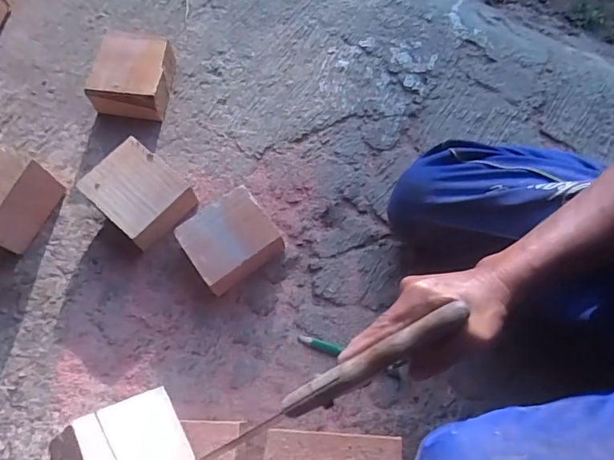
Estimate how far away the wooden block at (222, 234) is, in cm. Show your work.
Endpoints: (193, 265), (265, 213)
Real span ≈ 12.4 cm
Span in the image = √((265 - 193)² + (265 - 213)²) = 89 px
Focal length ≈ 490 px
Distance = focal length · real span / span in the image = 490 · 12.4 / 89 = 68.3 cm
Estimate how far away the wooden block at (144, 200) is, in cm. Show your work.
Endpoints: (104, 158), (174, 226)
Real span ≈ 14.1 cm
Span in the image = √((174 - 104)² + (226 - 158)²) = 98 px
Distance = focal length · real span / span in the image = 490 · 14.1 / 98 = 70.5 cm
